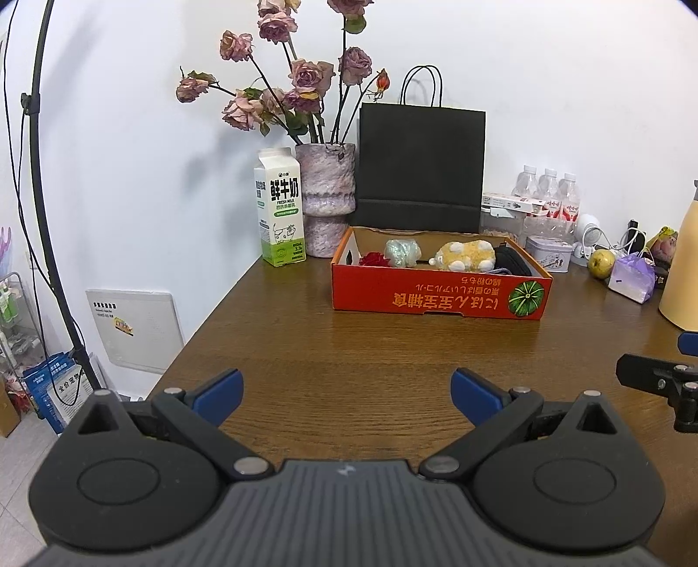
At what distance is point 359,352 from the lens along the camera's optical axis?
1.260 feet

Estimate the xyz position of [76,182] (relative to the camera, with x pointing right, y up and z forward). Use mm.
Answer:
(-900, 360, 756)

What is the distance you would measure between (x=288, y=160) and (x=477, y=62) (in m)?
0.51

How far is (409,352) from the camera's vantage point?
0.38 meters

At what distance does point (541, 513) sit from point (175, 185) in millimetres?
932

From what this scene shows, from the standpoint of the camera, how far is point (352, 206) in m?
0.65

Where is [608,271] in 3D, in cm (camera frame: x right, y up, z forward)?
(59.7, 4.5, 56.5)

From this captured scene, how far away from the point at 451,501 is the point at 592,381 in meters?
0.39

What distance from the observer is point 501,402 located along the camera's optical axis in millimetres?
98

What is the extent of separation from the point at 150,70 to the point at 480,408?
1018 millimetres

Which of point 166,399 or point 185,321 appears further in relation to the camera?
point 185,321

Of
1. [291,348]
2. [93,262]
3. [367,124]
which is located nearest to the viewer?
[291,348]

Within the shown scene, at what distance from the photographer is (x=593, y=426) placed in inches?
2.88

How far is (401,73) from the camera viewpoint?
616 millimetres

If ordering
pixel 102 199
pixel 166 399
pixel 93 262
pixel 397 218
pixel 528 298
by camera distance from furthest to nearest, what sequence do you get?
pixel 93 262, pixel 102 199, pixel 397 218, pixel 528 298, pixel 166 399

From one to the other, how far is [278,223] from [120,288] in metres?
0.70

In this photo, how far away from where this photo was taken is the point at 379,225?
65.8 centimetres

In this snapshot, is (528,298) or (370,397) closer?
(370,397)

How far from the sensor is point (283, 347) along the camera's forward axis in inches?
15.47

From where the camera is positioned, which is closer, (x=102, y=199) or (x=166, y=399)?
(x=166, y=399)

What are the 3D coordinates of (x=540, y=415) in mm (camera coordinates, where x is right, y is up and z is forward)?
(59, -38, 82)

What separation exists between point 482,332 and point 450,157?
363mm

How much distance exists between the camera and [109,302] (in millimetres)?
920
